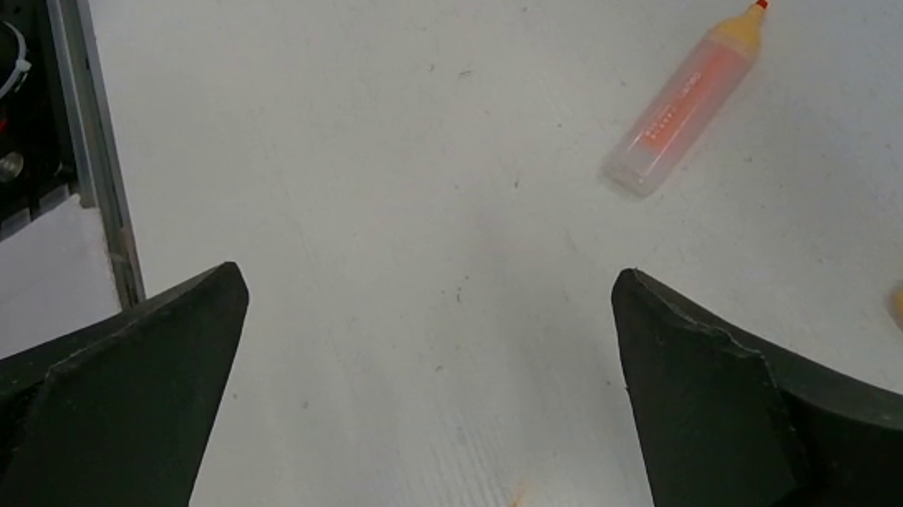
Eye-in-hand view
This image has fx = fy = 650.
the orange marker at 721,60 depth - 27.6 centimetres
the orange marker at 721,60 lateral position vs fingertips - 12.0 centimetres right
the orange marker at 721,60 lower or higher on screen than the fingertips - higher
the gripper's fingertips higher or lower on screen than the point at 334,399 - higher
